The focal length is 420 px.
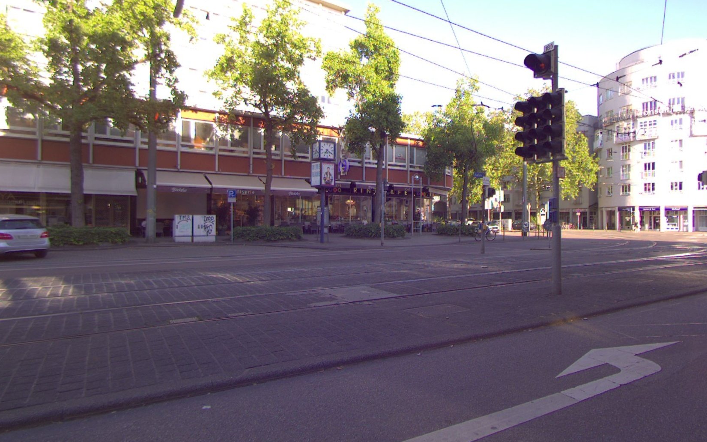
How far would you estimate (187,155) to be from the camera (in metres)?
26.6

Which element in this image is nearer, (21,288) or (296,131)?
(21,288)

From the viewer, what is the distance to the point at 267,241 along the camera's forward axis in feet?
72.6

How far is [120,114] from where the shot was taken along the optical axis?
62.2 feet

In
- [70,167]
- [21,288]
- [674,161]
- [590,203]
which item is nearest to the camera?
[21,288]

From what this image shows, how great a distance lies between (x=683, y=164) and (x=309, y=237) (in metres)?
56.6

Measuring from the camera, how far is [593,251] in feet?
51.9

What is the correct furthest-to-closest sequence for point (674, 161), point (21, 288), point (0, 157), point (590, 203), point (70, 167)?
1. point (590, 203)
2. point (674, 161)
3. point (0, 157)
4. point (70, 167)
5. point (21, 288)

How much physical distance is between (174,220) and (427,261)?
50.4 ft

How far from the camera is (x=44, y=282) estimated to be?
853 centimetres

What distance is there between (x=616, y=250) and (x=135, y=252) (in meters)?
19.1

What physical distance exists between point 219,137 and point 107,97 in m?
14.9

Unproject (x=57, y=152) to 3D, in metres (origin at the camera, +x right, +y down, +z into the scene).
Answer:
(-15.88, -3.57, 23.24)

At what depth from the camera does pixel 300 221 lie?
31163 mm

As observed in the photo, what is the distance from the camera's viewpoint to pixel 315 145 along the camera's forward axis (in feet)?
75.6

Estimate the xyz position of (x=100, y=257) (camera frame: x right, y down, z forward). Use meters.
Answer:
(-9.17, 1.27, 15.75)

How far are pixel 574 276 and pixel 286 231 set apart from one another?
56.1ft

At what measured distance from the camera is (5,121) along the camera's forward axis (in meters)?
26.7

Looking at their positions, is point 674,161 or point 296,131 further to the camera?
point 674,161

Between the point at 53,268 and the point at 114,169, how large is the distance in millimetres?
14768

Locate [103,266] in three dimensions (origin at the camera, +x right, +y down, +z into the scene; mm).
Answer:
(-7023, 1223, 12197)

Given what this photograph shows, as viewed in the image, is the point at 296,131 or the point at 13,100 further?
the point at 296,131

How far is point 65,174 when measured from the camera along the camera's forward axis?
23103 millimetres
